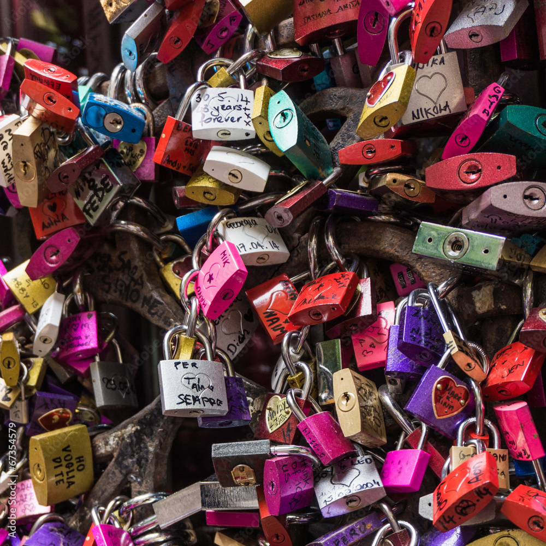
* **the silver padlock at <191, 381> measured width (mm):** 35
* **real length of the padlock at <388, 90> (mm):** 68
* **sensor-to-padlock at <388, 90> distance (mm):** 420
